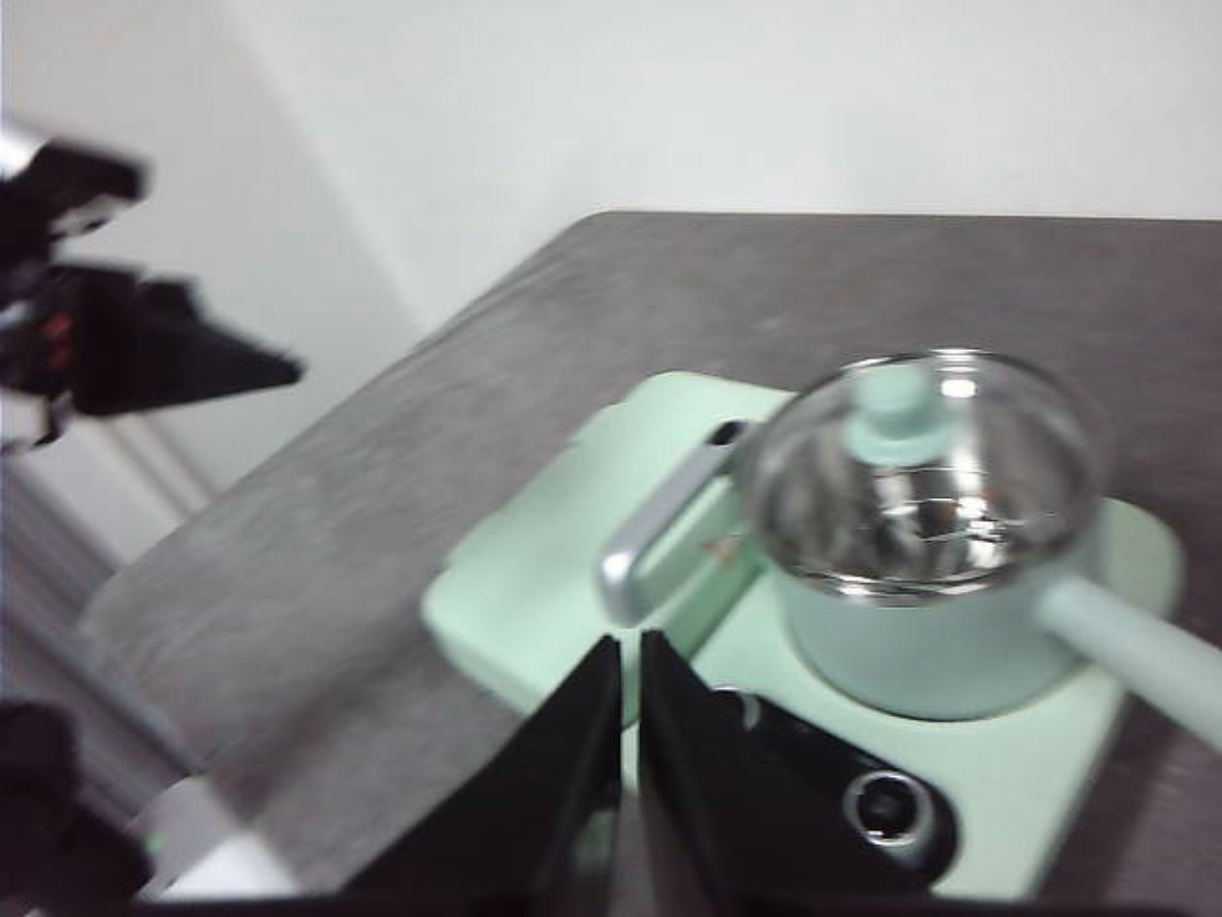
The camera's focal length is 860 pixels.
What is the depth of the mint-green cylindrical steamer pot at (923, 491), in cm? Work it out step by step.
Actual size ≈ 17.3 cm
Edges: (905, 713), (941, 349)
Size in pixels = √((941 − 905)² + (713 − 349)²) = 366 px
Depth = focal length × actual size / size in pixels = 860 × 17.3 / 366 = 40.7 cm
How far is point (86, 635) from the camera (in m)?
0.79
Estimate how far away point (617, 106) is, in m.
1.03
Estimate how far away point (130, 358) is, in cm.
32.3
